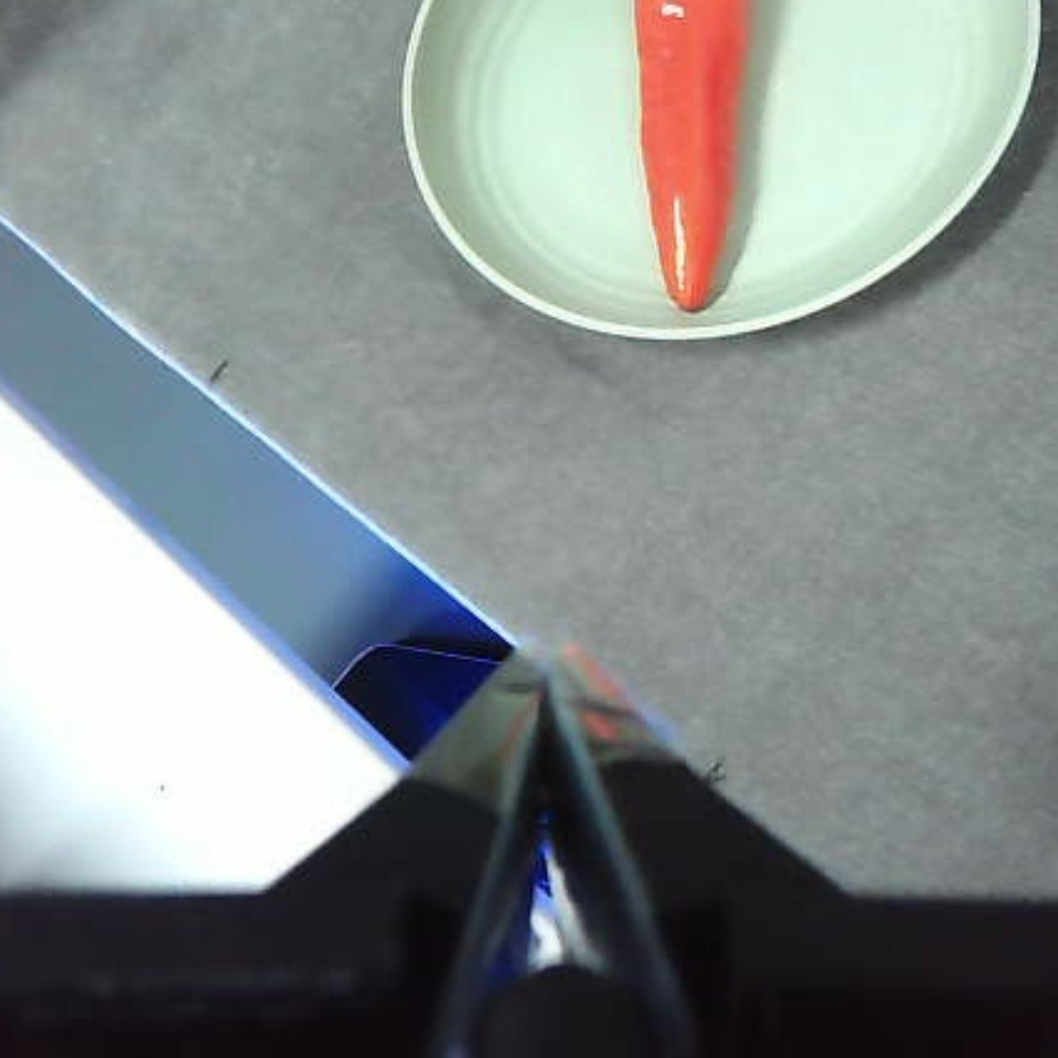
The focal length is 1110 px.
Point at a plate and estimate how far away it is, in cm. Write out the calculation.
Position in the image: (875, 92)
Edge pixels: (402, 105), (1024, 105)
Size in pixels = 1024 - 402 = 622 px
Real size ~ 19.3 cm
Distance = focal length * real size / size in pixels = 1110 * 19.3 / 622 = 34.4 cm
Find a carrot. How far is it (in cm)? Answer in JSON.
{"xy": [695, 68], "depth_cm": 34.1}
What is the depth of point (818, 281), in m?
0.334
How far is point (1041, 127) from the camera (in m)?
0.342
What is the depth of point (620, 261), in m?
0.360
